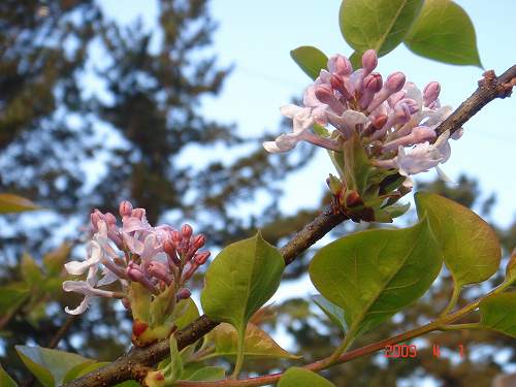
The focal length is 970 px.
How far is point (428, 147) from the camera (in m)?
0.281
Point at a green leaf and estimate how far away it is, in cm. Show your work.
Location: (242, 283)
Edge pixels: (235, 368), (262, 238)
Apparent span = √((262 − 235)² + (368 − 238)²) = 133 px
True span ≈ 3.8 cm
Depth = focal length × true span ÷ apparent span = 970 × 3.8 ÷ 133 = 27.7 cm
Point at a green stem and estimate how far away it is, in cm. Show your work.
Location: (239, 353)
Edge pixels: (235, 378), (244, 327)
Apparent span = √((244 − 235)² + (378 − 327)²) = 52 px
True span ≈ 1.6 cm
Depth = focal length × true span ÷ apparent span = 970 × 1.6 ÷ 52 = 29.8 cm
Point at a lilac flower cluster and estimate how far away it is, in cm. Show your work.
Location: (371, 116)
Edge pixels: (282, 107), (459, 134)
Apparent span = √((459 − 282)² + (134 − 107)²) = 179 px
True span ≈ 5.3 cm
Depth = focal length × true span ÷ apparent span = 970 × 5.3 ÷ 179 = 28.7 cm
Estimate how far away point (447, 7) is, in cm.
34.7
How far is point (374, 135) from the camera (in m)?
0.286
